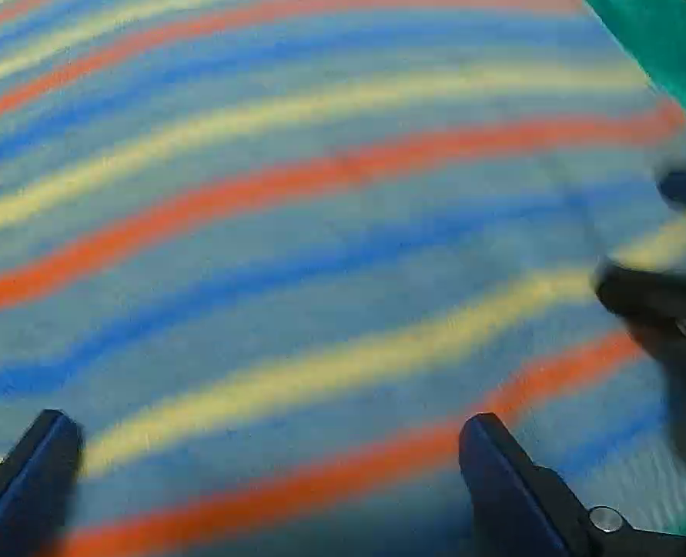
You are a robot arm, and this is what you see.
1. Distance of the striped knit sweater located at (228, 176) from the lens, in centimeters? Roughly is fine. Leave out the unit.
14
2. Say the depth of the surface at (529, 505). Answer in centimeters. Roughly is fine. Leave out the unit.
8
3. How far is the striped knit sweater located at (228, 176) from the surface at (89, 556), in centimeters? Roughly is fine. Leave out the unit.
11
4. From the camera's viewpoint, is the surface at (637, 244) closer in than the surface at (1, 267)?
Nope.
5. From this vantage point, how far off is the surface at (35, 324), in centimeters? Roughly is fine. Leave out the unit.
11
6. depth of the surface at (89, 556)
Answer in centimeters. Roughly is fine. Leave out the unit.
9
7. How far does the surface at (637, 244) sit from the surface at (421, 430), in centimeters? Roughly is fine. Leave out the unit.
10
